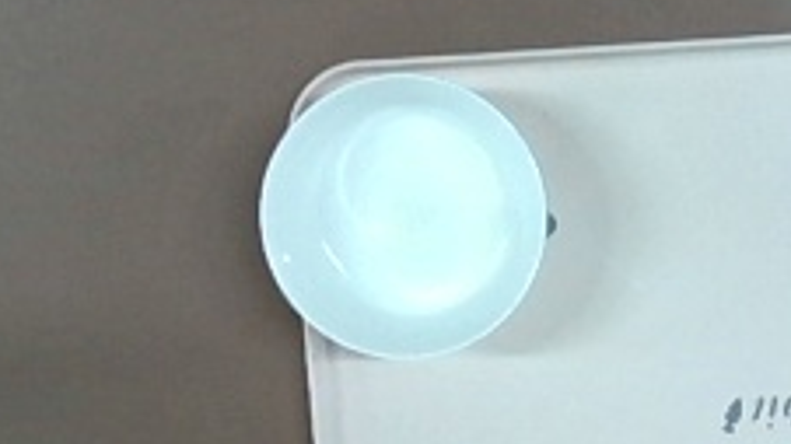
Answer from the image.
The white bowl at (400,208) measures 12 cm across.
